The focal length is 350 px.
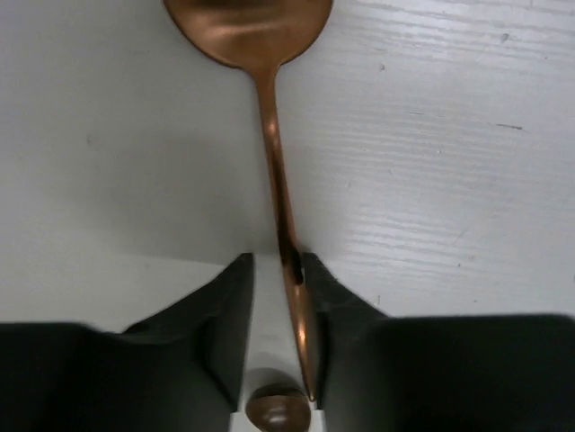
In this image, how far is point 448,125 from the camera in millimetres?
123

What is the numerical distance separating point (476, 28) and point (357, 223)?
7.6cm

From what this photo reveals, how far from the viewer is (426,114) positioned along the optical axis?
0.399 feet

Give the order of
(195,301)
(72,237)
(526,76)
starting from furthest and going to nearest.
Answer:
(72,237) > (526,76) > (195,301)

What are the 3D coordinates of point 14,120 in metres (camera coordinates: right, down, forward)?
(-0.097, -0.036, 0.123)

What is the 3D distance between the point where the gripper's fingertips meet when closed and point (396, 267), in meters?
0.052

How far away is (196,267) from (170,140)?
0.055 metres

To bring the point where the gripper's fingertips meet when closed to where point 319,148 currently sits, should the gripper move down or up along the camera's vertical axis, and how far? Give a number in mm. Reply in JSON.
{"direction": "up", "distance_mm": 43}

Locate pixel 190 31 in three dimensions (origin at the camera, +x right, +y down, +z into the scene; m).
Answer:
(-0.030, -0.057, 0.105)

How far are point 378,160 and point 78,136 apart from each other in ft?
0.358

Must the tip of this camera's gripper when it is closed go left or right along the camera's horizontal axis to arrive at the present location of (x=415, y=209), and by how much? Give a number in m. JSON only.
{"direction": "right", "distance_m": 0.055}

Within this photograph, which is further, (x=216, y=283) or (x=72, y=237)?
(x=72, y=237)

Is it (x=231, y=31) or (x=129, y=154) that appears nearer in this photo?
(x=231, y=31)

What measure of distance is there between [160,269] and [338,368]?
0.394 ft

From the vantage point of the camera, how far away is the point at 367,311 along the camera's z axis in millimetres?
83

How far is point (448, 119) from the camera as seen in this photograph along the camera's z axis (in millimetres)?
122

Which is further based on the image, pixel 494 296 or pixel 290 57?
pixel 494 296

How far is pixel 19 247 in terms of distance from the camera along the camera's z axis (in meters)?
0.147

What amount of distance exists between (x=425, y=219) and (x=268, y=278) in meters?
0.070

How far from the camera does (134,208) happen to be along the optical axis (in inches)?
5.44

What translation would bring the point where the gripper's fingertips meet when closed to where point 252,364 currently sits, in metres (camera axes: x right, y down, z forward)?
(-0.013, 0.056, 0.028)

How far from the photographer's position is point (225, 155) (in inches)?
5.06

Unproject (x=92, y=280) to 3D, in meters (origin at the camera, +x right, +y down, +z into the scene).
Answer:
(-0.087, 0.026, 0.155)

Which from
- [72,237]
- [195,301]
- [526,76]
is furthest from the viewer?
[72,237]

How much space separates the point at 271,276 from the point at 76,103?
0.098 meters

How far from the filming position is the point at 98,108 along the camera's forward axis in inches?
4.76

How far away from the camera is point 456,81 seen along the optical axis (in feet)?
0.382
